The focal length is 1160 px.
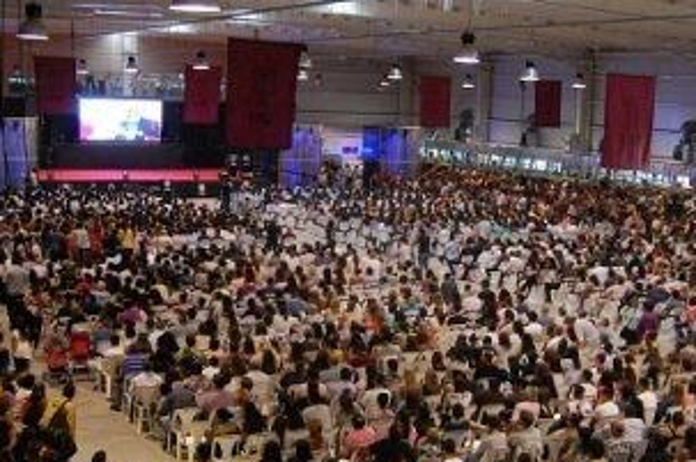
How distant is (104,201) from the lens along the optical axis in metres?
32.8

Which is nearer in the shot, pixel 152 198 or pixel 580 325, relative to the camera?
pixel 580 325

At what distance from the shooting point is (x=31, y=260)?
68.8ft

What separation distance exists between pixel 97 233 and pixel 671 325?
12351 mm

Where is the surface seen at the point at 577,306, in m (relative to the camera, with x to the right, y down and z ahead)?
(3.97, 1.31, 19.81)

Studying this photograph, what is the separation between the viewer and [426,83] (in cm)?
3540

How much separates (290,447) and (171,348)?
3598 mm

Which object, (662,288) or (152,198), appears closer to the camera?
(662,288)

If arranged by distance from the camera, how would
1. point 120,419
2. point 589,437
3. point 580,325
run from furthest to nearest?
point 580,325 > point 120,419 > point 589,437

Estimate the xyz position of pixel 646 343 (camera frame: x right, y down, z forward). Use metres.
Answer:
(4.15, 1.57, 15.90)

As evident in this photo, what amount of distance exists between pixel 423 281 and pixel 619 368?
27.4 feet

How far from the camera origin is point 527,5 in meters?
23.1

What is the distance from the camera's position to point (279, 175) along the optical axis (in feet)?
137

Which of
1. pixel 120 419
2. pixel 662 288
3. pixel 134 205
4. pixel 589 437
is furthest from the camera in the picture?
pixel 134 205

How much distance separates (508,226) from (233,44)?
11843 mm

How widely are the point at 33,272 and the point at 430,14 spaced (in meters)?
10.8

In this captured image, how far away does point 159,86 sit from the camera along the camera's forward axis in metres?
41.5

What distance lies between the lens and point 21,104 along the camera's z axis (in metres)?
32.6

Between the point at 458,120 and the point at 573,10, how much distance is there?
24.4 metres

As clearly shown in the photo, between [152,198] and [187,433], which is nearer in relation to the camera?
[187,433]

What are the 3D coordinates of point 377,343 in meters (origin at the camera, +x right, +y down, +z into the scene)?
(0.40, 1.50, 15.35)

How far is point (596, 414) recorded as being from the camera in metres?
11.5

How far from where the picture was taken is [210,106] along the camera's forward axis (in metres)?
28.7
